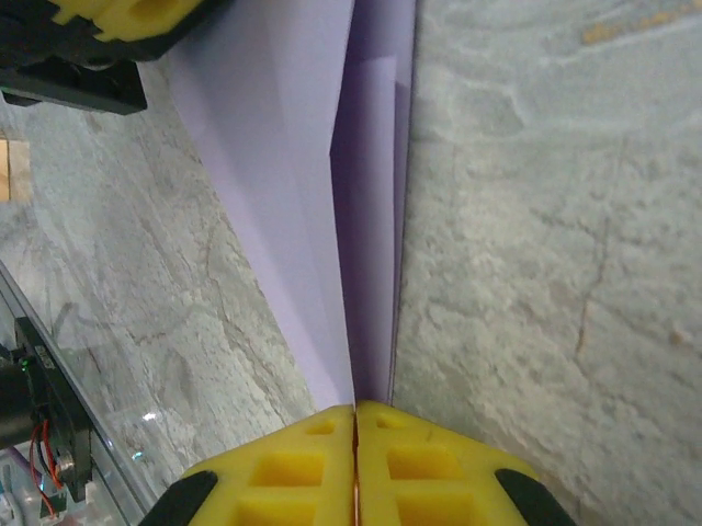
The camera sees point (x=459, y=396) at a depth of 7.9 centimeters.
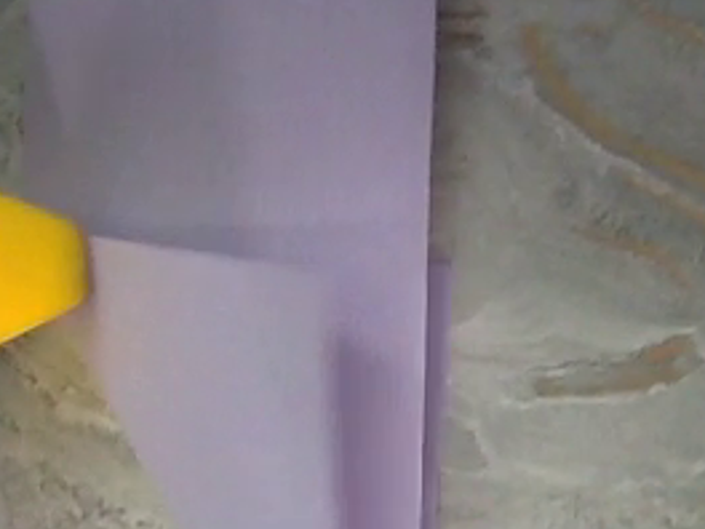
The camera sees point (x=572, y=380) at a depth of 14.0 centimeters.
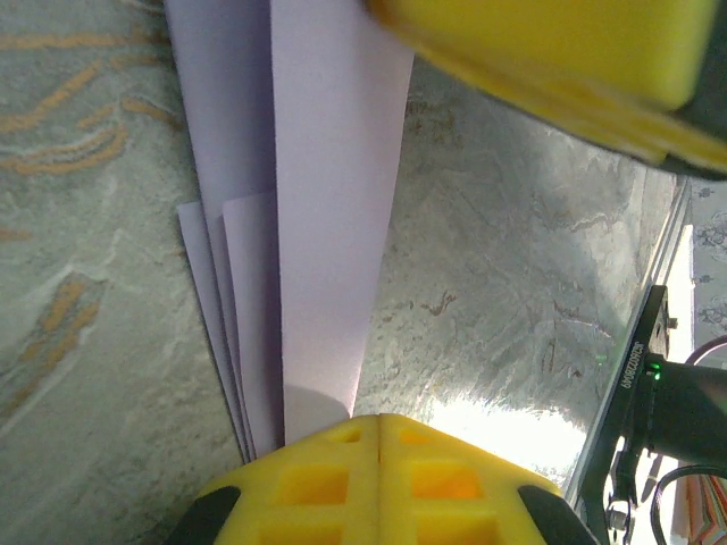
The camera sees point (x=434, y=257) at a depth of 11.7 centimeters.
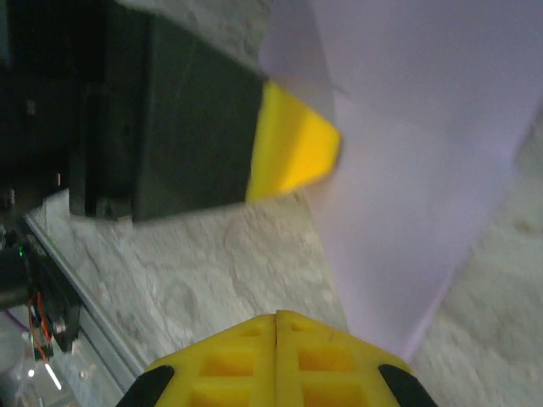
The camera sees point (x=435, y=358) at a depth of 10.9 centimeters.
